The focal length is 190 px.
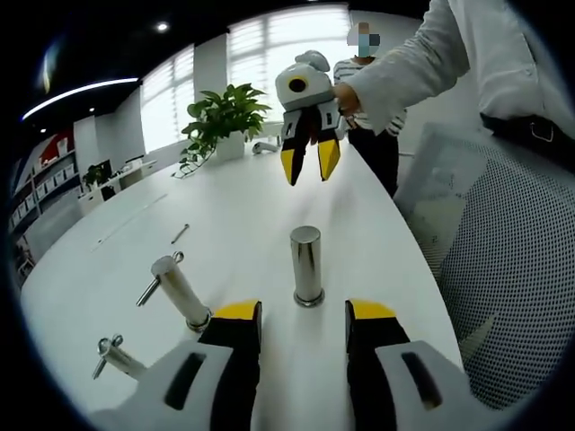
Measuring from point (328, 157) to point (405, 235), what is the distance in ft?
0.447

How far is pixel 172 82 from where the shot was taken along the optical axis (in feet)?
6.914

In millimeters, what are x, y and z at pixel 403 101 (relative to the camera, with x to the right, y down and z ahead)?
(188, -216, 259)

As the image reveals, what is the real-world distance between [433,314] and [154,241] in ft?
1.211

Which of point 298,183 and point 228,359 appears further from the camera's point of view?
point 298,183

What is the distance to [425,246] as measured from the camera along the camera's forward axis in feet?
0.747

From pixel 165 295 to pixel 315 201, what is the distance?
0.263m

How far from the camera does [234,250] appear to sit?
21.3cm

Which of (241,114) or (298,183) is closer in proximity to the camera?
(298,183)

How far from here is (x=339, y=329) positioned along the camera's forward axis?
4.72 inches

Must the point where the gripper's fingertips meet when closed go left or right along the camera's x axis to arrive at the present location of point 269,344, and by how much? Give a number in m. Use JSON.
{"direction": "left", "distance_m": 0.025}

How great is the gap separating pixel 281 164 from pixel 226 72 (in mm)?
2510

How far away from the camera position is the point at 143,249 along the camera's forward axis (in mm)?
220

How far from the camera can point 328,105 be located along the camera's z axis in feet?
0.748

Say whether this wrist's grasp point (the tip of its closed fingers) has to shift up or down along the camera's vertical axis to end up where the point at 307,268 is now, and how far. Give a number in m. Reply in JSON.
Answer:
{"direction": "up", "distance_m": 0.026}

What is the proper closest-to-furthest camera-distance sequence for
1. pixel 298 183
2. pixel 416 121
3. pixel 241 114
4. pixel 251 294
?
pixel 251 294
pixel 298 183
pixel 241 114
pixel 416 121

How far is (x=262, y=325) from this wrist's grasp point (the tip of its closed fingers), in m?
0.042

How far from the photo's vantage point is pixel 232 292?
0.158 m

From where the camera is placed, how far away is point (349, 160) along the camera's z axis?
608 millimetres

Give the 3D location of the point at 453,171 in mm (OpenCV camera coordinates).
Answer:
(225, -71, 206)

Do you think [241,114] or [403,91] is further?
[241,114]

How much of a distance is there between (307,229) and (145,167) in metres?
3.375

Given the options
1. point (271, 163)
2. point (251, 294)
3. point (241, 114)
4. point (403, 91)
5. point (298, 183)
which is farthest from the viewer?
point (241, 114)

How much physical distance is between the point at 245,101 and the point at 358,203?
2.315 feet

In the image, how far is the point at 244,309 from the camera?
0.092m

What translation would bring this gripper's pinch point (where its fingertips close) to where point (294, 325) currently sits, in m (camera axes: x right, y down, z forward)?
(-0.008, 0.021, 0.011)

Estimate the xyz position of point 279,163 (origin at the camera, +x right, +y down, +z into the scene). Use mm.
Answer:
(-69, -186, 615)
